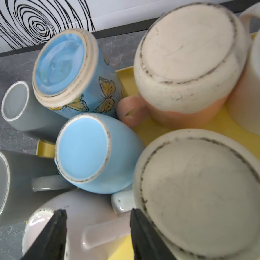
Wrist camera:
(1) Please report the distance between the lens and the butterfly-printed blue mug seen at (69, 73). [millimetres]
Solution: Somewhere near 132 millimetres.
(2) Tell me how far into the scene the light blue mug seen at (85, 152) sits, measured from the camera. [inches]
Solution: It's roughly 4.7 inches from the lens.
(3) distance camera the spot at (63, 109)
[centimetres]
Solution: It's 13.9 centimetres away.
